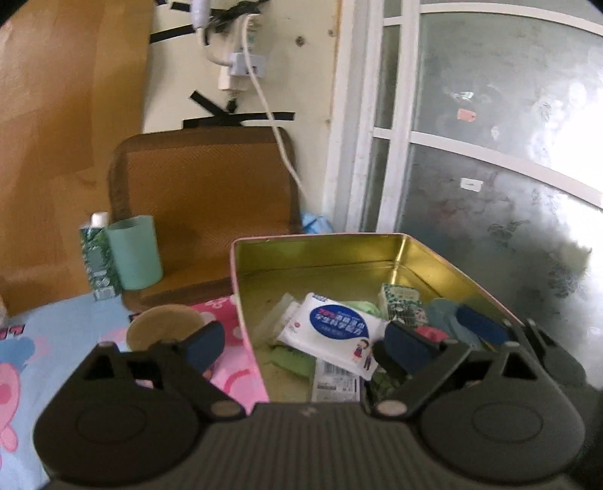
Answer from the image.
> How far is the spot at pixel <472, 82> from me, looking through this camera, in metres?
0.321
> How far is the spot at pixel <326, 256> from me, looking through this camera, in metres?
0.431
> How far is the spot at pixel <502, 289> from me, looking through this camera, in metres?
0.370
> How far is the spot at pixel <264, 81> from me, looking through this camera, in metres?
0.446
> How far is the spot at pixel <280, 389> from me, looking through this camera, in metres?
0.238
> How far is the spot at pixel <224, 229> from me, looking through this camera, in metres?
0.485
